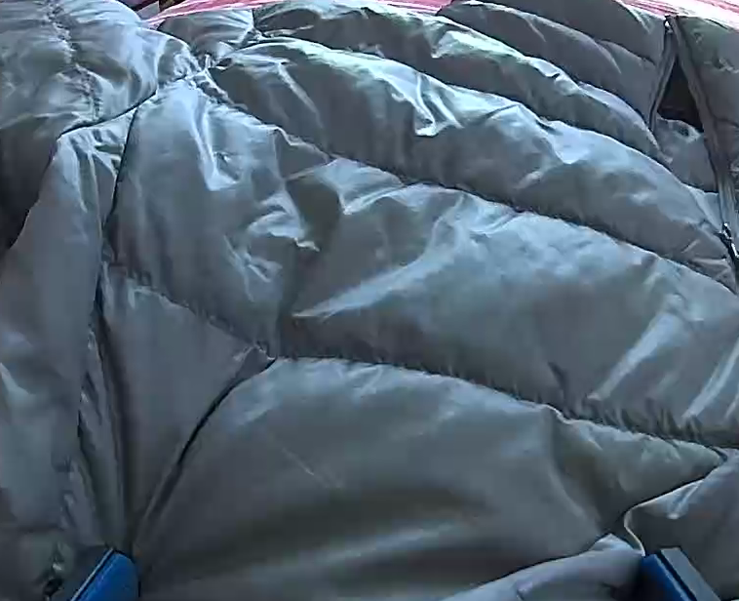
distance the point at [183, 274] and the point at [136, 456]
In m, please. No need to be exact.
Answer: 0.04
Does the point at [297, 438] appear deeper in the image than the point at [517, 173]? (yes/no)
Answer: no
Need depth of the point at [461, 459] from the camera. In m, please. No need to be exact.
Answer: 0.11
Distance to the point at [378, 186] exceeds distance to the point at [680, 541] by how much, in m? No need to be exact.
Answer: 0.06
Along the viewing direction, how far away is the point at [183, 274], in m? No need to be exact.
Answer: 0.13
